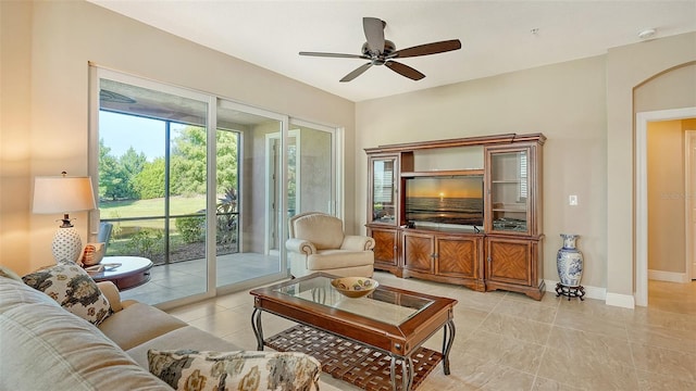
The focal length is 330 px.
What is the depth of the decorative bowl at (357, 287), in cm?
249.6
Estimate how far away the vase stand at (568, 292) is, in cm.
385.9
